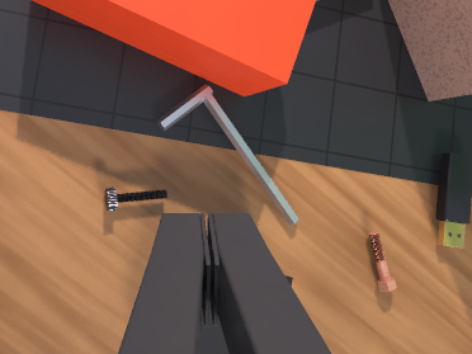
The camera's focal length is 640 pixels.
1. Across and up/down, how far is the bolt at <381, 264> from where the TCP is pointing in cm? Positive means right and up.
[9.2, -8.7]
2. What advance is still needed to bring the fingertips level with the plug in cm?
15.1
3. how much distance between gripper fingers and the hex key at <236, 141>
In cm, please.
14.1
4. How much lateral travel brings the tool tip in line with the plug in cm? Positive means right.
13.2
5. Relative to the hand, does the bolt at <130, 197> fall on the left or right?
left
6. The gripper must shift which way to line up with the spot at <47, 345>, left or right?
left
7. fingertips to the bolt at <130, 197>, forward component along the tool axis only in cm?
11.3
